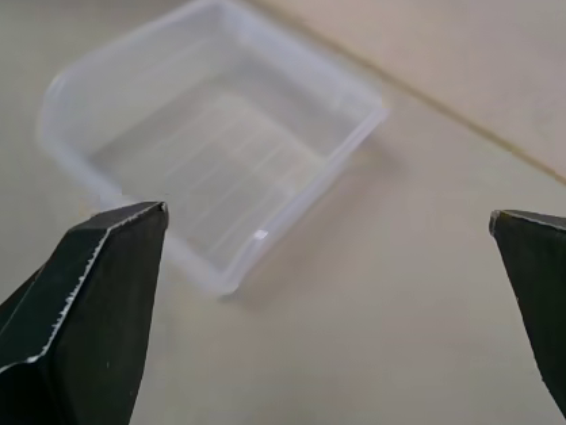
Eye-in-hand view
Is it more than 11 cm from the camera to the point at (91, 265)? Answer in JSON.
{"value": false}

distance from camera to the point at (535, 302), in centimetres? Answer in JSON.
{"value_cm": 8.8}

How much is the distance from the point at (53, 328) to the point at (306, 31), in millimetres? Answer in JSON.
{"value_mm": 272}

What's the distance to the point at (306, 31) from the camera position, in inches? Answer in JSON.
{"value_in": 12.0}

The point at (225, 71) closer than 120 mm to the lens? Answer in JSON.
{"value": false}

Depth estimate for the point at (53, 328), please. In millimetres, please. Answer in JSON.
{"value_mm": 61}

